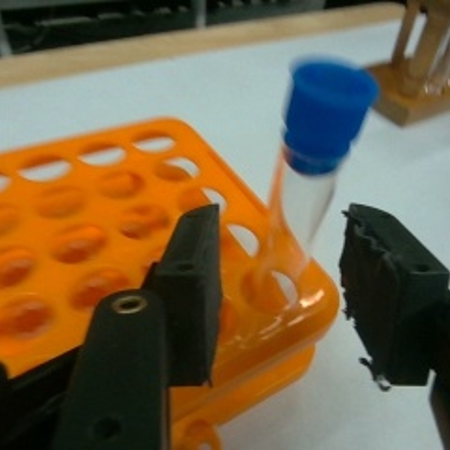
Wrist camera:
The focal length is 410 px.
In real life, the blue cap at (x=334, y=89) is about 2cm long.
